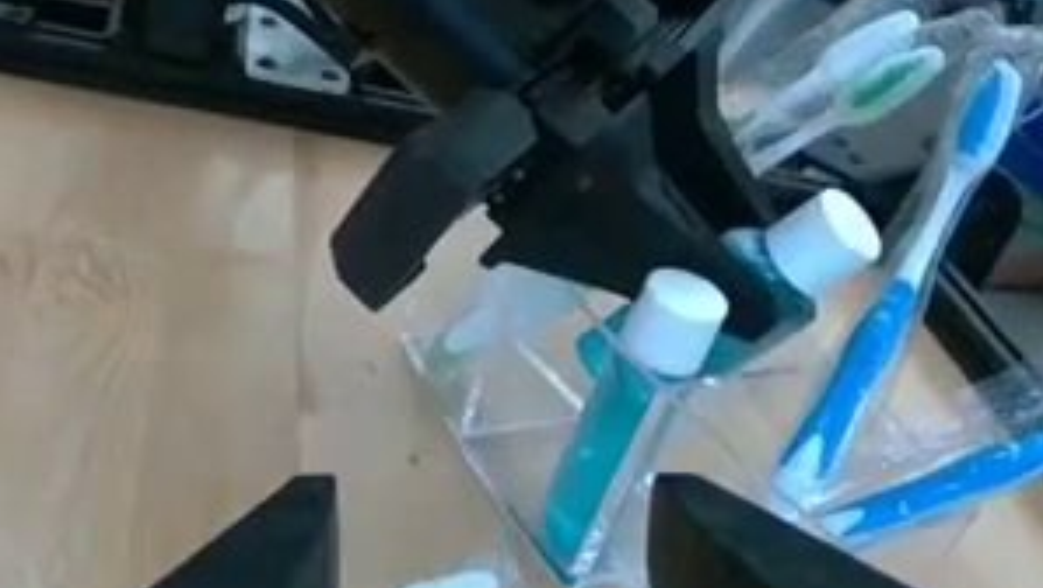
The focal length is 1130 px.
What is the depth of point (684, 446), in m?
0.405
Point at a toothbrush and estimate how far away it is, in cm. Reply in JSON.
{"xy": [988, 113], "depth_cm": 29.7}
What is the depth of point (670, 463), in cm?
39.5
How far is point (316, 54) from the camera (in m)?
0.543
